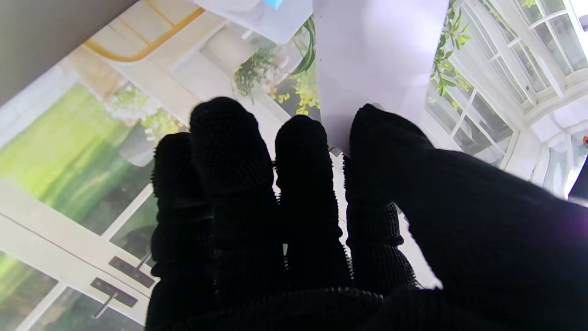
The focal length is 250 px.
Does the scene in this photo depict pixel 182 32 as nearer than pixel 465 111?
Yes

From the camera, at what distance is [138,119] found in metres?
0.389

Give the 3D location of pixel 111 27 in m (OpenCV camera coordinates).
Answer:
(-0.289, -0.207, 0.380)

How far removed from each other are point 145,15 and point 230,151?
0.454m

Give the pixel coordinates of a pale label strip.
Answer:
(376, 55)

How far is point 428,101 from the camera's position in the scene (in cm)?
56.3

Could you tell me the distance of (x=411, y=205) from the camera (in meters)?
0.066

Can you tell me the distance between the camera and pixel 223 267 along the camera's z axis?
77 millimetres

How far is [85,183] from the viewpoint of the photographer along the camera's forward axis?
0.372m

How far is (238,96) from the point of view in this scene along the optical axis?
43.6 centimetres

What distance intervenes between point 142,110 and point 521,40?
1.007 meters

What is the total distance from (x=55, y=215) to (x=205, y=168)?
44.2cm

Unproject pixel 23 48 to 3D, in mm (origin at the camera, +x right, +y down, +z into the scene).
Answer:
(-330, -136, 292)

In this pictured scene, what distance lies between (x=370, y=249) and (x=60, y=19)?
43.8cm

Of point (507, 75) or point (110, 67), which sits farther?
point (507, 75)

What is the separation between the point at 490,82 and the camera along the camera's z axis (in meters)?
0.659

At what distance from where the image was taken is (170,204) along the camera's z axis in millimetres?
92

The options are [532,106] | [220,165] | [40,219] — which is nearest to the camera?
[220,165]
